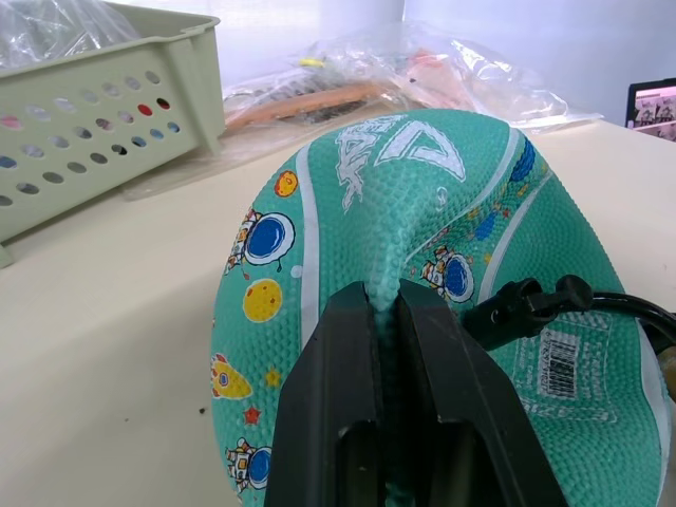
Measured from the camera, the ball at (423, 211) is 102 millimetres away.
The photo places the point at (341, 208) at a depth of 116 millimetres.
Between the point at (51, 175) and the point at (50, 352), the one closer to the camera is the point at (50, 352).
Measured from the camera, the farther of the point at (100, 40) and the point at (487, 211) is the point at (100, 40).
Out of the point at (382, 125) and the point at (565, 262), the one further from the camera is the point at (565, 262).
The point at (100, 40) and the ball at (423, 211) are 349 millimetres apart.
